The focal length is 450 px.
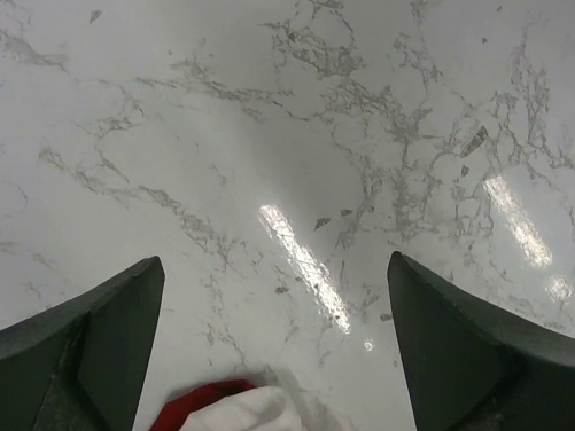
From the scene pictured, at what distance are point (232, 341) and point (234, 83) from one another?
20.4 centimetres

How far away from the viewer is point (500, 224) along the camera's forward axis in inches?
13.35

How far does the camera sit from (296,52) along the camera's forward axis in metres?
0.324

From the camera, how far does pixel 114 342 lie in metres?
0.104

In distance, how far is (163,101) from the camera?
1.099ft

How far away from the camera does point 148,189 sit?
0.348 m

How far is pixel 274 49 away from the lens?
1.063 feet

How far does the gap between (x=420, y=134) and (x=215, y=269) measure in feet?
0.615

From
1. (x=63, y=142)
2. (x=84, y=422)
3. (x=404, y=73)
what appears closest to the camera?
(x=84, y=422)

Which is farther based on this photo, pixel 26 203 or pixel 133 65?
pixel 26 203

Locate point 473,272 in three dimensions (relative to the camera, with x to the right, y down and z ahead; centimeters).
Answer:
(14.2, 4.3, 34.7)

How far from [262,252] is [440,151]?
15.3 cm

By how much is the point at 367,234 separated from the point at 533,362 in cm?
28.0

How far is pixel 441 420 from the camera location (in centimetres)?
10.3

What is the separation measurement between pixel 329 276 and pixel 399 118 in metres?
0.131

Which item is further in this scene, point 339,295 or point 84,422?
point 339,295

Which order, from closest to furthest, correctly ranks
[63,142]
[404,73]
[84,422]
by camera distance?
[84,422]
[404,73]
[63,142]

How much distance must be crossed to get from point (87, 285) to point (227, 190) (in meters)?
0.142

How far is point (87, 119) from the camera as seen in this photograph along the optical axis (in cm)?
34.0

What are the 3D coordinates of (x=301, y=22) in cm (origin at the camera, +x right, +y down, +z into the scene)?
(1.0, -13.8, 32.0)

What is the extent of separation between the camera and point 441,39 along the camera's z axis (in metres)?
0.317

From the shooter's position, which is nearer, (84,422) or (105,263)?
(84,422)

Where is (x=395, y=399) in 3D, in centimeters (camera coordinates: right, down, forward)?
(8.8, 15.1, 37.1)
